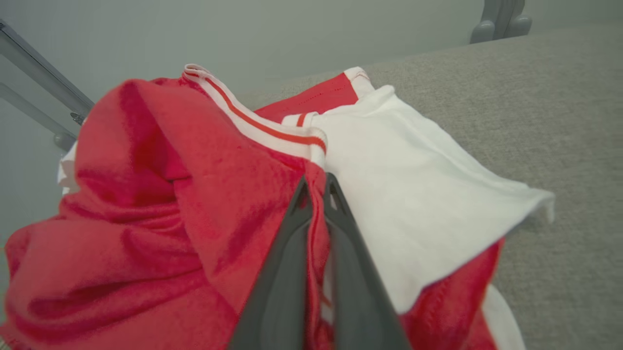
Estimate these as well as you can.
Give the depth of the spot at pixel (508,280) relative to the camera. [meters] 0.094 meters
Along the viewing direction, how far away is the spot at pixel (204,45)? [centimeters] 50.5 centimeters
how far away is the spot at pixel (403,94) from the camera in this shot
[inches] 7.2 inches
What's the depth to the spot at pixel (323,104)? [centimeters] 18.5 centimeters
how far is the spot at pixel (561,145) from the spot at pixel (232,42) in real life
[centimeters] 54.1 centimeters
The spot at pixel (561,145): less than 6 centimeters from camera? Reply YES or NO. NO
